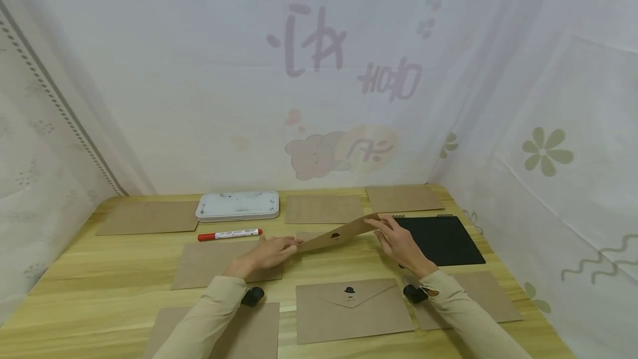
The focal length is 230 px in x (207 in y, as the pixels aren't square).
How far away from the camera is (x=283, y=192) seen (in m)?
0.686

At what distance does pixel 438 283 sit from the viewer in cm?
42.1

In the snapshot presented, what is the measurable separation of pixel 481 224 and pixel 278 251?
1.790ft

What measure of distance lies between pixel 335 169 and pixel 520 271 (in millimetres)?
509

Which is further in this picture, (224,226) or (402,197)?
(402,197)

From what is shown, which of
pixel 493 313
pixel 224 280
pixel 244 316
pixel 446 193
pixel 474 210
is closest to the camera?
pixel 224 280

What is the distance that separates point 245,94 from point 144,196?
443 millimetres

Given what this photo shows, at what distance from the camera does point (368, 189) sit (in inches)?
29.09

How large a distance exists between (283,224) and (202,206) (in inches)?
8.41

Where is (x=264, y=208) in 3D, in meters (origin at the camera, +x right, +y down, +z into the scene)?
(-0.161, 0.085, 0.611)

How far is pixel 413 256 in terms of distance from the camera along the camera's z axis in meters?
0.458

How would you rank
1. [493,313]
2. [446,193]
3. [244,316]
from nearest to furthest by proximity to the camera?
[244,316] → [493,313] → [446,193]

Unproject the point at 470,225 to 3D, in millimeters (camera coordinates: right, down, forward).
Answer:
(410, 144, 656)

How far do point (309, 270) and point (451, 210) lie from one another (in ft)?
1.545

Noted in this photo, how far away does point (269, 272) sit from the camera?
1.647 feet

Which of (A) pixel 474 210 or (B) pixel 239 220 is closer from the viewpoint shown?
(B) pixel 239 220

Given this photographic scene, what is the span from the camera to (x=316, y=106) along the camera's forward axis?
52.0 centimetres

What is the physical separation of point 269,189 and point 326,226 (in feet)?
0.664

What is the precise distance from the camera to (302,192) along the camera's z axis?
2.269 ft

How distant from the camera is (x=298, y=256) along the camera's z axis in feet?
1.752

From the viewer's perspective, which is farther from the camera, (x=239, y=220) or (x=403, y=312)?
(x=239, y=220)

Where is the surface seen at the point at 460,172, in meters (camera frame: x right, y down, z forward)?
(0.393, -0.021, 0.675)

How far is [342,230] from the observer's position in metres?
0.516
